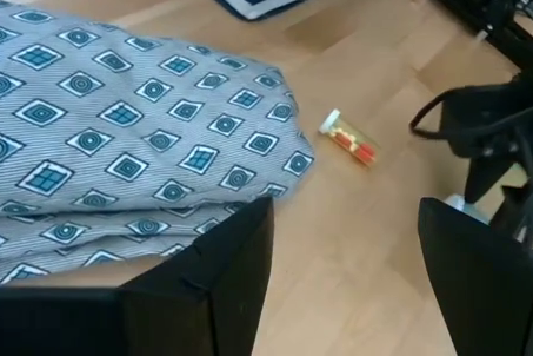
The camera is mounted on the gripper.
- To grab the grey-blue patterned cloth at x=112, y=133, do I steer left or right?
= left
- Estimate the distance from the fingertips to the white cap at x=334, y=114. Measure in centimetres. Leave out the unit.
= 26.1
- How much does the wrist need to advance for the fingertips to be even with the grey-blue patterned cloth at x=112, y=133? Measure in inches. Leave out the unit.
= 5.0
